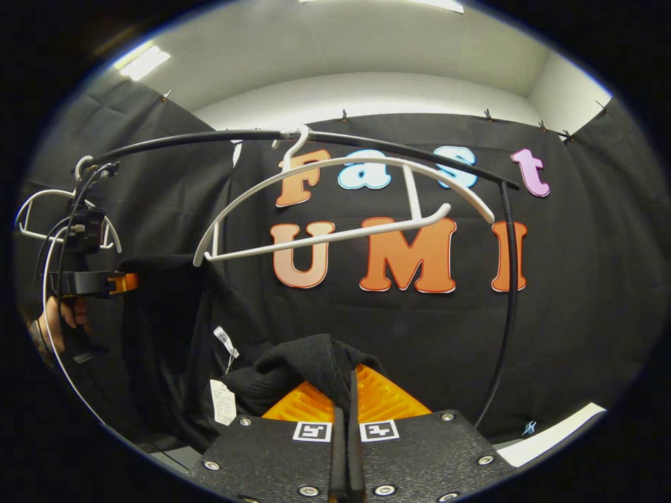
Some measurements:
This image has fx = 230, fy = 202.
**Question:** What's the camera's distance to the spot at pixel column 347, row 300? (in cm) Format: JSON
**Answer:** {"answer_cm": 82.3}

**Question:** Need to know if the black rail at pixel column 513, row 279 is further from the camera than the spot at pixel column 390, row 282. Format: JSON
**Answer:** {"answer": false}

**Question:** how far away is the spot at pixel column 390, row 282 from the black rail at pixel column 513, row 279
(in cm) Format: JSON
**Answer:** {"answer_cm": 50.7}

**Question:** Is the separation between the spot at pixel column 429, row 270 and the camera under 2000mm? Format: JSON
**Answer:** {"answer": true}

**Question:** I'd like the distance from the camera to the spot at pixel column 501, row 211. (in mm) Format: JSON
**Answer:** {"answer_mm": 669}

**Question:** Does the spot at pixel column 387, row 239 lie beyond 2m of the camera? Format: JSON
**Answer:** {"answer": false}

